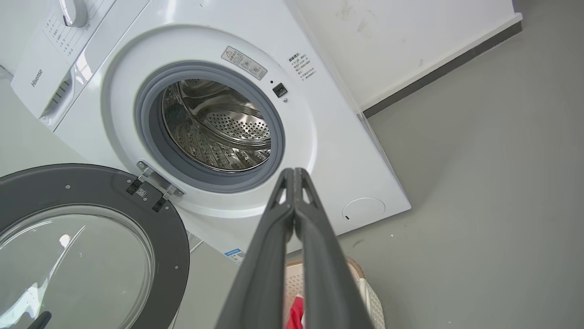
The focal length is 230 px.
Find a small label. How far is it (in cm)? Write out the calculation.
Pixel: (232, 55)
Opposite edges: (224, 51), (264, 74)
Size in pixels = √((264 - 224)² + (74 - 51)²) = 46 px
True size ≈ 8.2 cm
Depth = focal length · true size / size in pixels = 230 · 8.2 / 46 = 41.0 cm
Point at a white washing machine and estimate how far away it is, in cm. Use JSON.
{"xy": [185, 88], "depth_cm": 83.1}
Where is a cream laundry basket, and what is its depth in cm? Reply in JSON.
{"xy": [294, 268], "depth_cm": 56.2}
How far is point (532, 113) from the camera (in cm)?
59.4
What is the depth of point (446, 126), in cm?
75.7
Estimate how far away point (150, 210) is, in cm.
55.3
